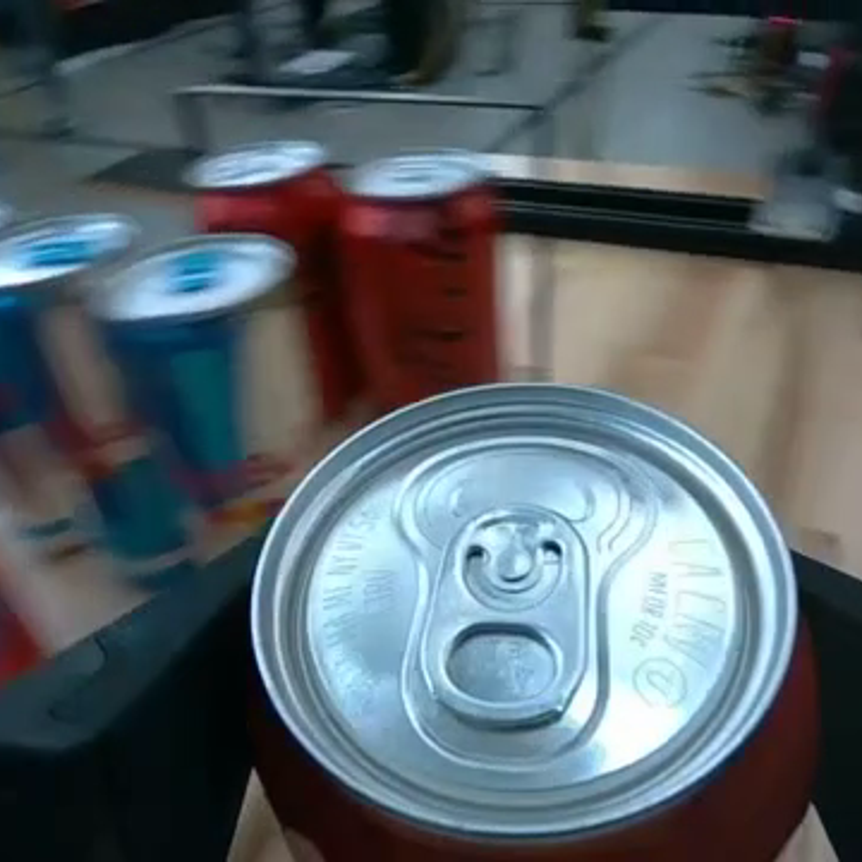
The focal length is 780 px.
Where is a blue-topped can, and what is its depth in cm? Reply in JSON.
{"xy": [202, 310], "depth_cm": 20.3}
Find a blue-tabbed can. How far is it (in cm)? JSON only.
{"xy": [20, 286], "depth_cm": 22.6}
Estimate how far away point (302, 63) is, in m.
4.222
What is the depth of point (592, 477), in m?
0.087
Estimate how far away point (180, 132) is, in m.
3.686
